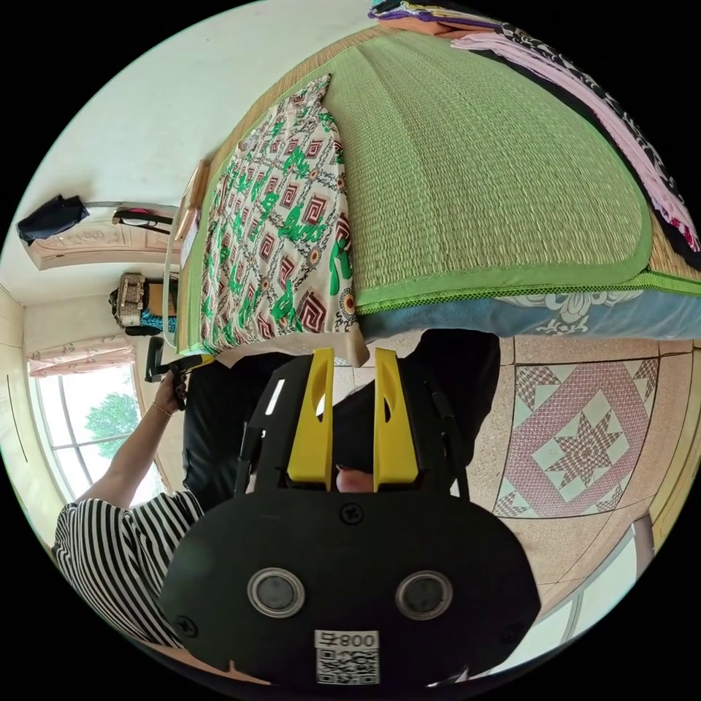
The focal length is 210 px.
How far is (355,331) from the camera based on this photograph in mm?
188

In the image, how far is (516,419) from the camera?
1.782 feet

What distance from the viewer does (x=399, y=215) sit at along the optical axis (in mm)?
154

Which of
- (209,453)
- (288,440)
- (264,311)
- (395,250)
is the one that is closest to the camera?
(288,440)

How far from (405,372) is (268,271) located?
0.892 ft

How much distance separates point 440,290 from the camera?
0.460 feet

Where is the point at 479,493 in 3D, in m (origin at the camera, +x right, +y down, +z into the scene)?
(0.505, 0.553, 0.636)

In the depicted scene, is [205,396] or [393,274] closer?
[393,274]

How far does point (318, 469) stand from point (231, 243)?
536 mm

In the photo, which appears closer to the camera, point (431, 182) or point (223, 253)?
point (431, 182)

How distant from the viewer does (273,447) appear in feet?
0.217

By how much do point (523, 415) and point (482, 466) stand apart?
25.7cm

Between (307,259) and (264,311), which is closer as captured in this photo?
(307,259)

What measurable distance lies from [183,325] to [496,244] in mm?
1135

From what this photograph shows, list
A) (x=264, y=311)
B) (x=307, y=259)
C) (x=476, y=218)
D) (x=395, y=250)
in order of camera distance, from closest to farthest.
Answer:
(x=476, y=218) → (x=395, y=250) → (x=307, y=259) → (x=264, y=311)

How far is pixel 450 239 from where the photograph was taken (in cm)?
13.1

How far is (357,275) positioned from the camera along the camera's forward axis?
184 mm

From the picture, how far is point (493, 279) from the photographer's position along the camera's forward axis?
0.386 ft

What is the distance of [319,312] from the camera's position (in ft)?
0.683

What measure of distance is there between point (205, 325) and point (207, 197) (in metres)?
0.639

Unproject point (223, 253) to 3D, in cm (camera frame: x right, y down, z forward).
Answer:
(-32.7, -25.7, 40.9)

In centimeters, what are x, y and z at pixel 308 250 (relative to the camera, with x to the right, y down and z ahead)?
(-5.5, -12.5, 21.9)
